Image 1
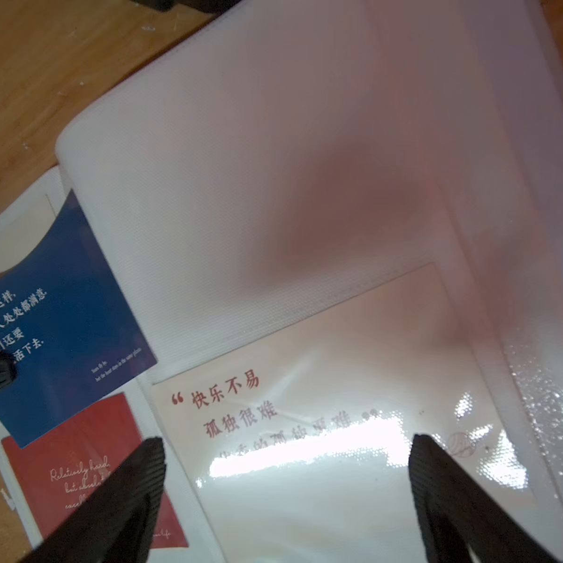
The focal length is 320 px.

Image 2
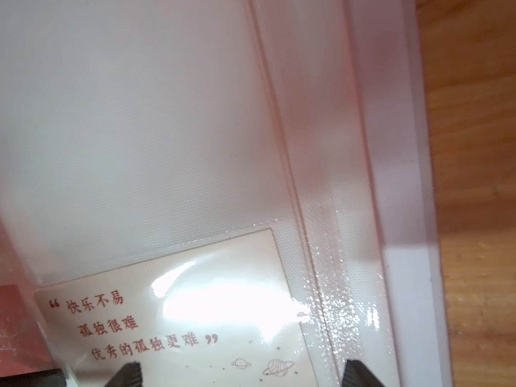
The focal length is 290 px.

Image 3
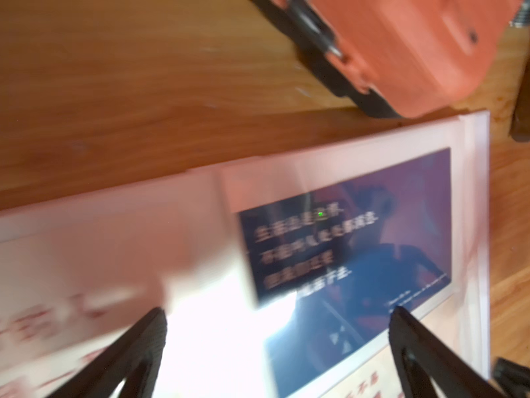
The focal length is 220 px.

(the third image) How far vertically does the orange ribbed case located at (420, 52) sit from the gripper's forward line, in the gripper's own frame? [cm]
Up by 9.4 cm.
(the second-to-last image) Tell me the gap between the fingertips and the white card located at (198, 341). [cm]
Around 7.2 cm.
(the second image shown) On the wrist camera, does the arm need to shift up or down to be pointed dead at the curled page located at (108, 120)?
Up.
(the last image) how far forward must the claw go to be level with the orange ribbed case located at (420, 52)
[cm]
Around 3.4 cm.
